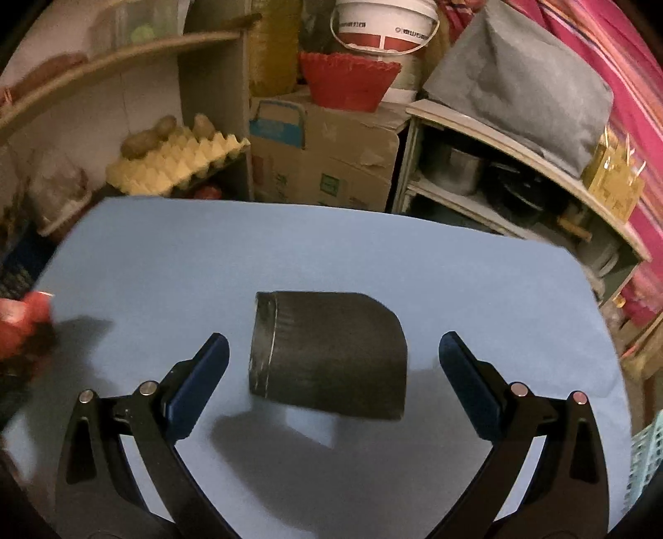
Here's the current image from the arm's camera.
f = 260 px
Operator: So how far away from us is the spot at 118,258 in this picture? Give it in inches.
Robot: Depth: 7.4 in.
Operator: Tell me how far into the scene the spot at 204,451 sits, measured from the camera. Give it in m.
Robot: The camera is 0.102 m from the spot at 204,451.
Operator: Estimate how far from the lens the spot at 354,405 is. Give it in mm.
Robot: Roughly 102 mm.
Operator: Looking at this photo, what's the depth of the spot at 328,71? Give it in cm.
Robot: The depth is 41.5 cm.
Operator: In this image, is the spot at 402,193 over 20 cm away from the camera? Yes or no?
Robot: Yes.
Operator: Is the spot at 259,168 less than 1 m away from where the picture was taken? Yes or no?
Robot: Yes.
